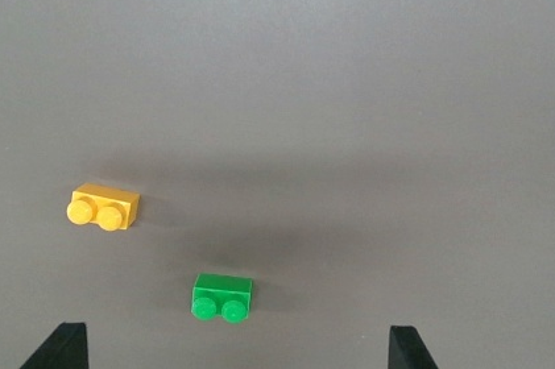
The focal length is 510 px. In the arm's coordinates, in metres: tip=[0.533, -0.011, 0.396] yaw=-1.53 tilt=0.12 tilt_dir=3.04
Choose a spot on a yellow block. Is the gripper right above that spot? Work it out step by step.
Yellow block: at (108, 207)
Where the gripper would land: (269, 126)
Error right in the picture: about -0.164 m
Error up in the picture: about -0.072 m
Picture right, in the arm's axes = (cos(yaw), sin(yaw)) = (cos(-1.53), sin(-1.53)) = (0.041, -0.999)
Picture up, in the arm's axes = (-sin(yaw), cos(yaw)) = (0.999, 0.041)
Move = error right * picture right + error up * picture up = -0.164 * (0.041, -0.999) + (-0.072) * (0.999, 0.041) = (-0.079, 0.161) m
Target = tip + move = (0.533, -0.011) + (-0.079, 0.161) = (0.454, 0.150) m
Length of the move = sqrt((-0.079)^2 + 0.161^2) = 0.179 m
Lined up (within 0.02 m)? 0.179 >= 0.02, so no
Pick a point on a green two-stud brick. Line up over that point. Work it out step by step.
Green two-stud brick: at (220, 295)
Where the gripper would land: (269, 126)
Error right in the picture: about -0.054 m
Error up in the picture: about -0.176 m
Picture right, in the arm's axes = (cos(yaw), sin(yaw)) = (cos(-1.53), sin(-1.53)) = (0.041, -0.999)
Picture up, in the arm's axes = (-sin(yaw), cos(yaw)) = (0.999, 0.041)
Move = error right * picture right + error up * picture up = -0.054 * (0.041, -0.999) + (-0.176) * (0.999, 0.041) = (-0.178, 0.047) m
Target = tip + move = (0.533, -0.011) + (-0.178, 0.047) = (0.355, 0.036) m
Length of the move = sqrt((-0.178)^2 + 0.047^2) = 0.184 m
Lined up already (within 0.02 m)? 0.184 >= 0.02, so no
